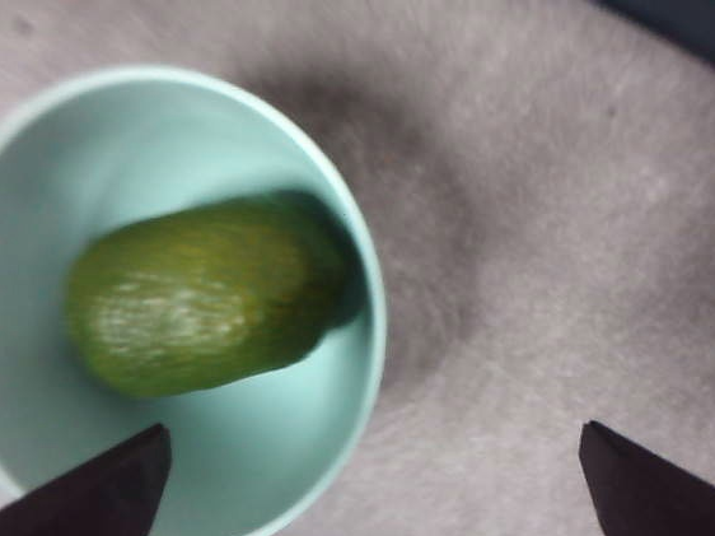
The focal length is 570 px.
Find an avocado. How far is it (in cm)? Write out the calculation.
Pixel: (205, 312)
Opposite edges: (187, 209), (234, 381)
Size in pixels = √((234 − 187)² + (381 − 209)²) = 178 px
Actual size ≈ 4.6 cm
Distance from the camera = focal length × actual size ÷ size in pixels = 570 × 4.6 ÷ 178 = 14.7 cm
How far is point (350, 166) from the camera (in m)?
0.182
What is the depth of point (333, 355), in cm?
18.2
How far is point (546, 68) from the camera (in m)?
0.169
